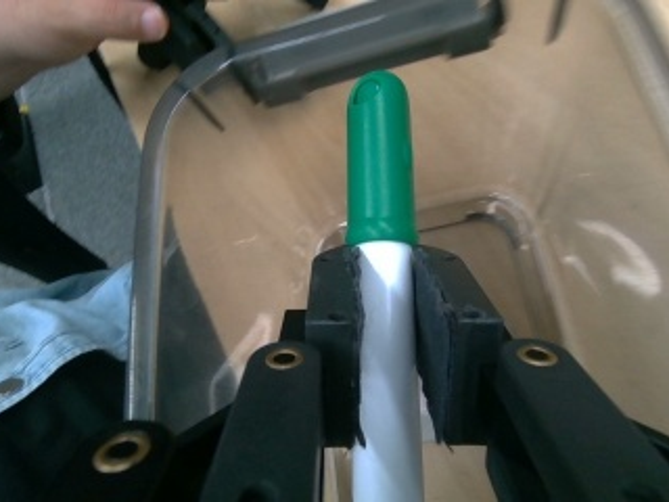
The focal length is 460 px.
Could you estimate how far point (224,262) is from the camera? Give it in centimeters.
Point (224,262) sits about 29.1 centimeters away.
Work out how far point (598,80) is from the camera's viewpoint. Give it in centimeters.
Depth: 25.6 centimeters.
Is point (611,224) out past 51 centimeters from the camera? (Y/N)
N.
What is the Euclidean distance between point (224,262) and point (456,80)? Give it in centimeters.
I'd say 18.6 centimeters.
